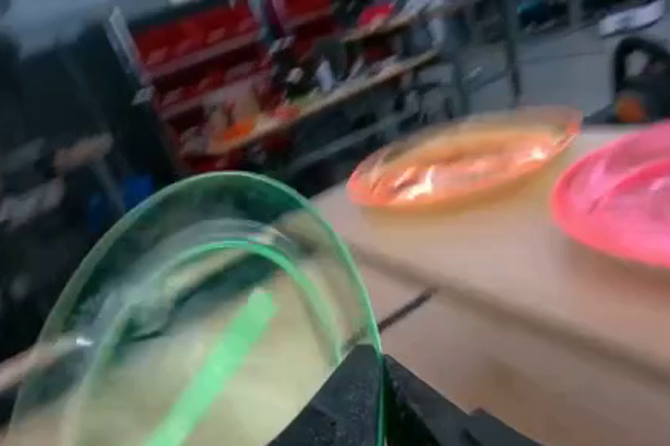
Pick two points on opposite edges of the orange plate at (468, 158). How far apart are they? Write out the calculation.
Real size ≈ 14.7 cm
Opposite edges: (348, 189), (576, 132)
Size in the image = sqrt((576 - 348)^2 + (189 - 132)^2) = 235 px
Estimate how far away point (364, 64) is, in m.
3.539
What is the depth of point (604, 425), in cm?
30.6
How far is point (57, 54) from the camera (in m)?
3.906
